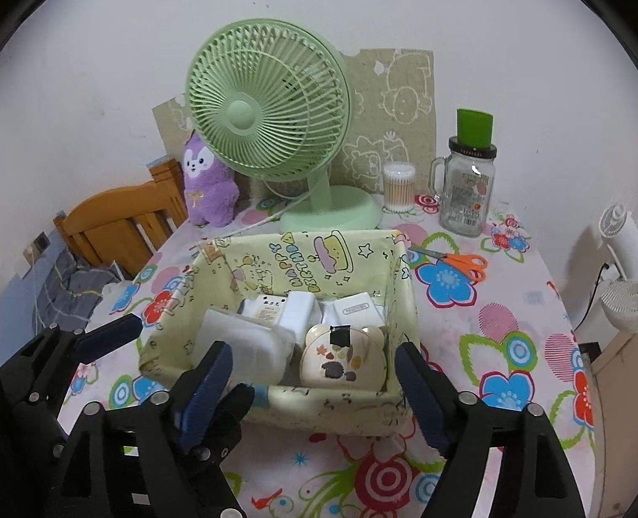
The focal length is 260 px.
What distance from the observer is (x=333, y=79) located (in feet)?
0.68

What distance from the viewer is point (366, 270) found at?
24.9 centimetres

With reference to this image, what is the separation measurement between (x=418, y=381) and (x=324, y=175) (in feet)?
1.17

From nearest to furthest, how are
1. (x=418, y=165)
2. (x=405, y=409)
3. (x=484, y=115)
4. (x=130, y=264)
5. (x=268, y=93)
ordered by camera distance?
(x=405, y=409)
(x=268, y=93)
(x=484, y=115)
(x=418, y=165)
(x=130, y=264)

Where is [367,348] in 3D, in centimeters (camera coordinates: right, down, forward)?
(4.1, 7.4, 20.3)

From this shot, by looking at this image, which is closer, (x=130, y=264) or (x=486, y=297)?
(x=486, y=297)

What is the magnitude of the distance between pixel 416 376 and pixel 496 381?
0.611ft

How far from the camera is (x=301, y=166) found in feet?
0.99

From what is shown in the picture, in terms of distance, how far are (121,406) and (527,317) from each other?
1.679 ft

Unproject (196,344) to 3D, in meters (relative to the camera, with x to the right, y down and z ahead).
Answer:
(-0.109, 0.075, 0.202)

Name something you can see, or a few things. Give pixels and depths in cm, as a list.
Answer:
- fabric basket [336,414]: 12.6 cm
- black key [339,337]: 21.4 cm

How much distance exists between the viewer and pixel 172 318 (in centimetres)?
19.1

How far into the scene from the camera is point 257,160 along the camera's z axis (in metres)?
0.29

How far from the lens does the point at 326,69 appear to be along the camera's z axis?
7.84 inches

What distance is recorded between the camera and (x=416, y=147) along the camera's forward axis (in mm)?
428

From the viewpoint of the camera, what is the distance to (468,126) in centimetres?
26.4

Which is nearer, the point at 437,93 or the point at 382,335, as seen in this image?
the point at 382,335

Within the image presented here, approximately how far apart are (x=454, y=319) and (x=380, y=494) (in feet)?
0.64
